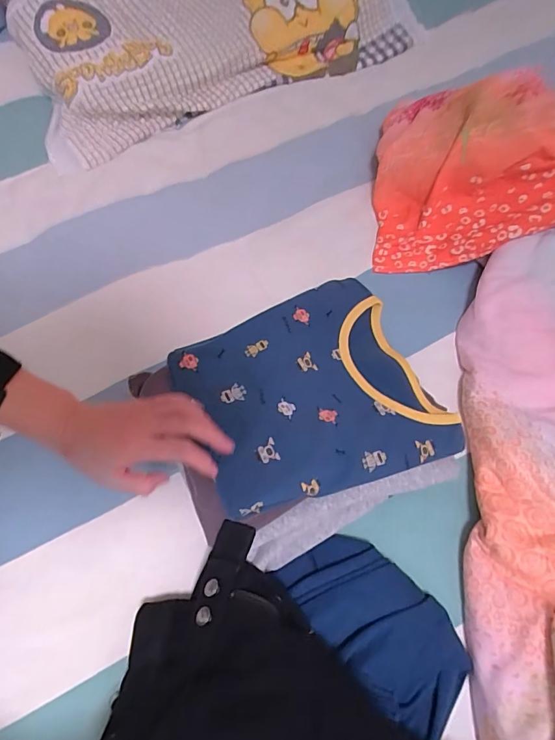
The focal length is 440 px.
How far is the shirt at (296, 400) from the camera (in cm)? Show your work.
Opposite edges: (223, 510), (455, 413)
Actual span ≈ 29.1 cm
Span in the image = √((455 − 223)² + (510 − 413)²) = 251 px
Distance = focal length × actual span / span in the image = 440 × 29.1 / 251 = 51.0 cm
